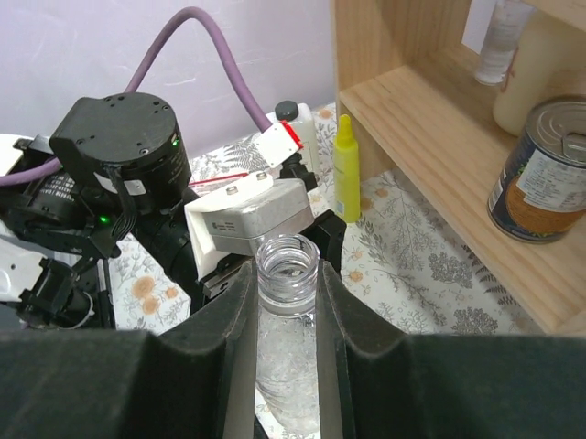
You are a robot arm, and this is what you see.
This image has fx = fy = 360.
From this photo, how wide is the yellow bottle? A rough figure will do.

Roughly 35 millimeters

closer to camera: the yellow bottle or the label @ <552, 185>?

The label

what is distance of the dark cap to the camera
A rough figure will do.

Roughly 544 millimeters

